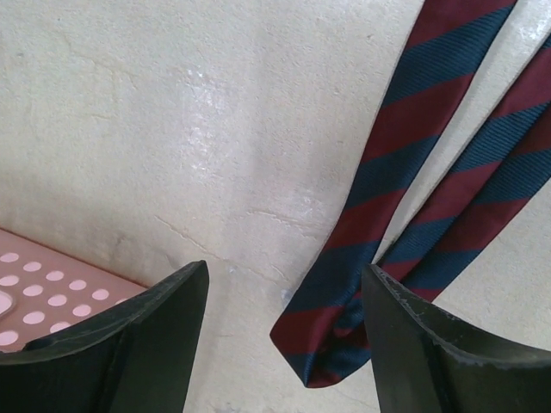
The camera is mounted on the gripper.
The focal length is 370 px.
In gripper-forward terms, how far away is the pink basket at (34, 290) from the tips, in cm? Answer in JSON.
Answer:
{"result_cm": 2.1}
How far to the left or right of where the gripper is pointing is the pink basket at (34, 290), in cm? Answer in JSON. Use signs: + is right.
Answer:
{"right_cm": -14.0}
